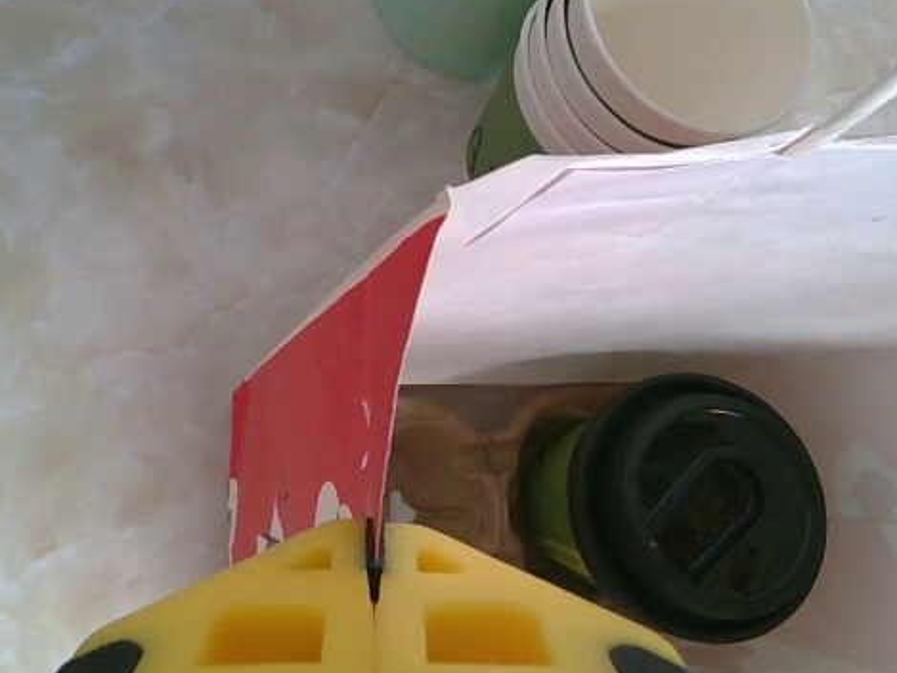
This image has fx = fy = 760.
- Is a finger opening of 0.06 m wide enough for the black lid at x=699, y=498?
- No
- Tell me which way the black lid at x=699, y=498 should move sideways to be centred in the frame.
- Left
